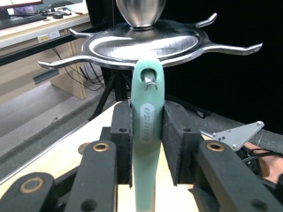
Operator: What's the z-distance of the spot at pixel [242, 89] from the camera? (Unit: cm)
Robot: Roughly 134.1 centimeters.
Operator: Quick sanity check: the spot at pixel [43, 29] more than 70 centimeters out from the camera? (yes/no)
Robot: Yes.
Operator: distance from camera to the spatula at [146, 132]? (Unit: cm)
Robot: Approximately 10.4 centimeters.
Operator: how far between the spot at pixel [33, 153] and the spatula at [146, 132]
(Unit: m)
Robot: Around 1.508 meters.
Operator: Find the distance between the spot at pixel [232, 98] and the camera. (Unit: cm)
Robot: Its depth is about 141.2 centimeters.
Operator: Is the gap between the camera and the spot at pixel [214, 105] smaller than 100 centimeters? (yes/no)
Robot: No.
